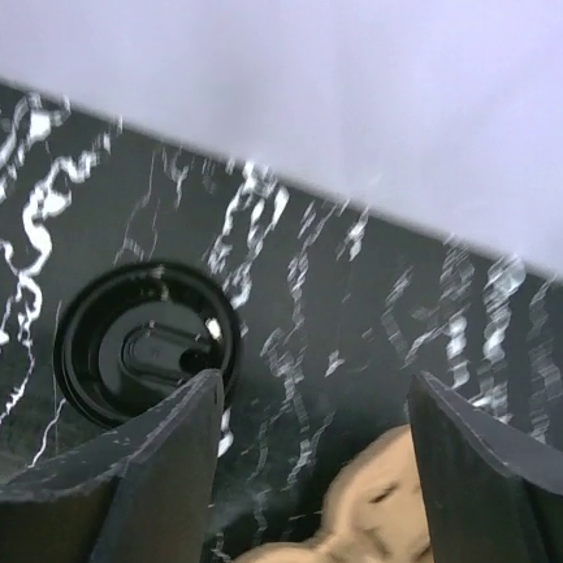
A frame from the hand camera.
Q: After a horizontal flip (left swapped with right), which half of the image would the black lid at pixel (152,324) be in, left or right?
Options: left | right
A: right
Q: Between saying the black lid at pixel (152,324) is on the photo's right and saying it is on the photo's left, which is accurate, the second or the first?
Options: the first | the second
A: the second
